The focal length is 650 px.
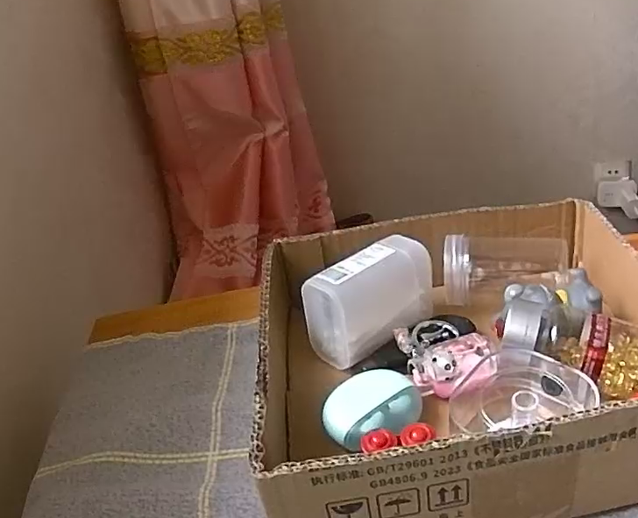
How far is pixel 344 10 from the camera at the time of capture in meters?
1.187

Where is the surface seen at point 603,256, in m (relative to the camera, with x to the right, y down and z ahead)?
(0.211, -0.009, 0.458)

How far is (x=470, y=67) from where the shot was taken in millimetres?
1230

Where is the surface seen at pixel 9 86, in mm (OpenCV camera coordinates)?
(-300, -183, 582)

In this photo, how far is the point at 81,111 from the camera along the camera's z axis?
760 millimetres

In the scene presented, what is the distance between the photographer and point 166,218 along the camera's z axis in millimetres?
1057

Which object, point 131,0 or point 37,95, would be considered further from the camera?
point 131,0

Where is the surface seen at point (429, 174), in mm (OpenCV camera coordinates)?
(225, -177, 1329)

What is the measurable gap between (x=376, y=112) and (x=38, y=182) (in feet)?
2.586

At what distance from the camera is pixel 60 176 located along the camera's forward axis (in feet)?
2.216

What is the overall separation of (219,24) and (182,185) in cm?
27.4

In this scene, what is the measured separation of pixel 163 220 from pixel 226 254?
5.54 inches

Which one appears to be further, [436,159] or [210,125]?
[436,159]

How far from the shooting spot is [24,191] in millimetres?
592

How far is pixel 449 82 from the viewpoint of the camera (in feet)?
4.092

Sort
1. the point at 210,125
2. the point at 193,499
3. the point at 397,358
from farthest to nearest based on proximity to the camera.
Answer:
the point at 210,125
the point at 397,358
the point at 193,499

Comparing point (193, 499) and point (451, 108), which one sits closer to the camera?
point (193, 499)

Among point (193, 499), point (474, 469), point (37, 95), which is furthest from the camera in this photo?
point (37, 95)

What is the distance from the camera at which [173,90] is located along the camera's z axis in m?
0.917

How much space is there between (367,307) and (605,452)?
183 millimetres

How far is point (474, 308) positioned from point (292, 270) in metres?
0.141

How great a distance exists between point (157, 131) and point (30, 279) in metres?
0.456

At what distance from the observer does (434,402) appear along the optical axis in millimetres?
389
